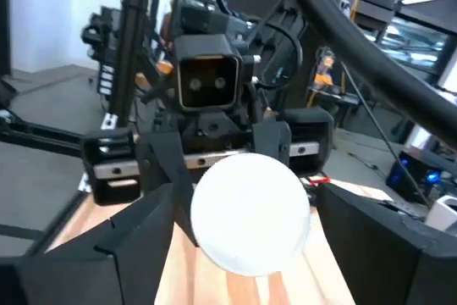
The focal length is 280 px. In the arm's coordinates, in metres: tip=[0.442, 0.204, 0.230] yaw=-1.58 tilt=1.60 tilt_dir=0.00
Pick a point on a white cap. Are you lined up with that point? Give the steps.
White cap: at (249, 211)
Going straight down, the gripper lands at: (252, 197)
Error right in the picture ≈ -0.002 m
Error up in the picture ≈ -0.012 m
Picture right, in the arm's axes = (cos(yaw), sin(yaw)) = (cos(-1.58), sin(-1.58)) = (-0.009, -1.000)
Picture up, in the arm's axes = (-sin(yaw), cos(yaw)) = (1.000, -0.009)
Move = error right × picture right + error up × picture up = -0.002 × (-0.009, -1.000) + (-0.012) × (1.000, -0.009) = (-0.012, 0.002) m
Target = tip + move = (0.442, 0.204) + (-0.012, 0.002) = (0.430, 0.206) m
Length of the move = √((-0.012)² + 0.002²) = 0.012 m
Lined up (within 0.02 m)? 0.012 < 0.02, so yes
